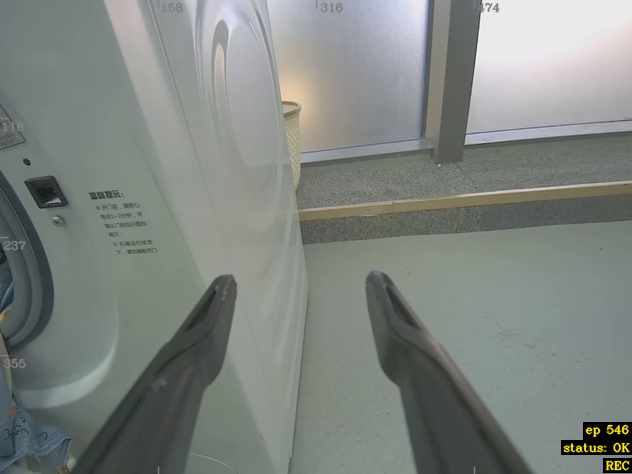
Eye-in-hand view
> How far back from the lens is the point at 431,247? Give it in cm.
93.7 centimeters
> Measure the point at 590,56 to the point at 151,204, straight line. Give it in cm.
134.8 centimeters
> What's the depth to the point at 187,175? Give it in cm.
21.7 centimeters
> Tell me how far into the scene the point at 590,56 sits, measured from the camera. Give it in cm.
100.6 centimeters
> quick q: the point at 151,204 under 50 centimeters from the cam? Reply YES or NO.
YES
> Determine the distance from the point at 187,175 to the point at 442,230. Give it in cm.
87.9 centimeters
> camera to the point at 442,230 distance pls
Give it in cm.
97.3 centimeters
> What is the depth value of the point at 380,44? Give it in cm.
102.1 centimeters
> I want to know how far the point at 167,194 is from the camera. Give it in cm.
19.7 centimeters
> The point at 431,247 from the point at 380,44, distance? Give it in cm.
64.3 centimeters
